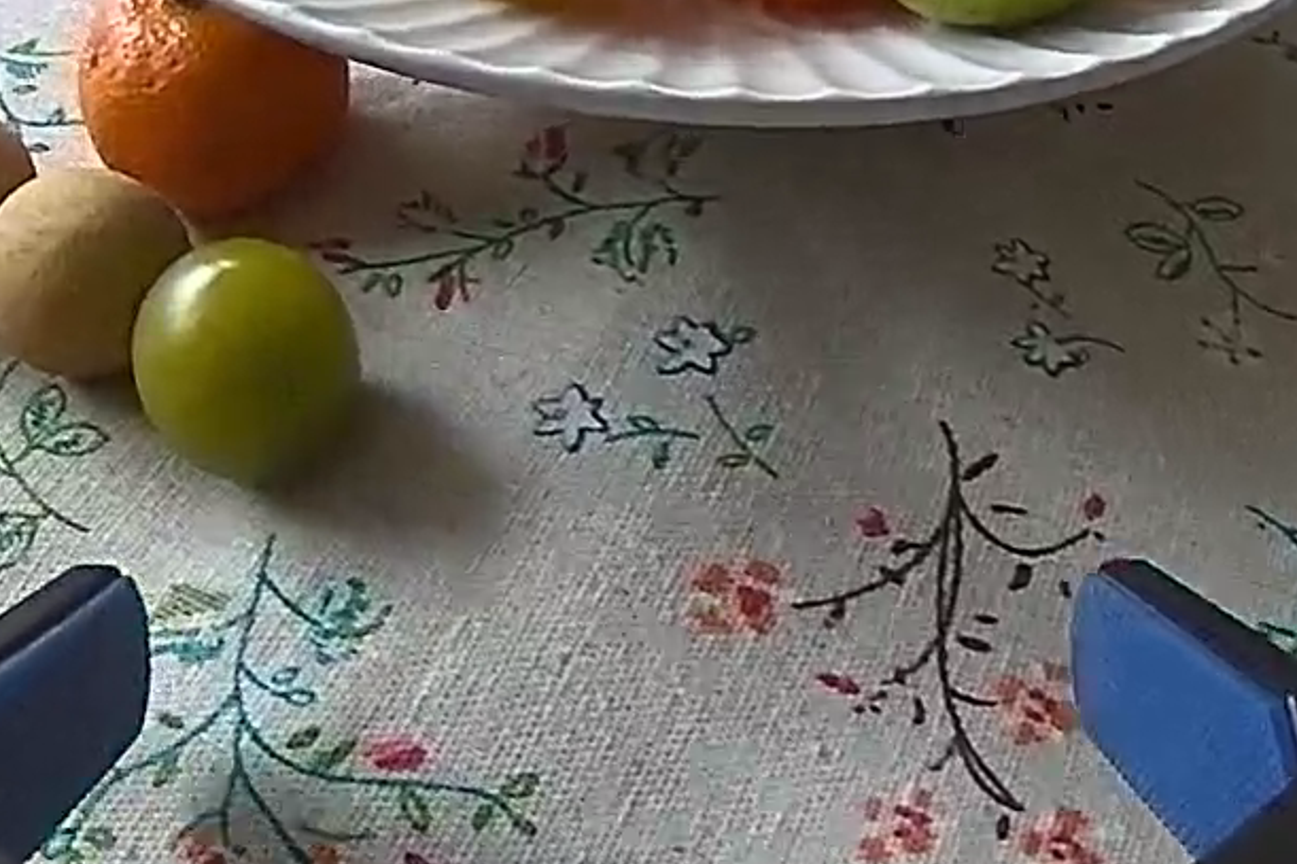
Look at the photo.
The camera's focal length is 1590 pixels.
check: width of the green tomato at (251,359) < 1.5 centimeters? Reply YES or NO.
=> NO
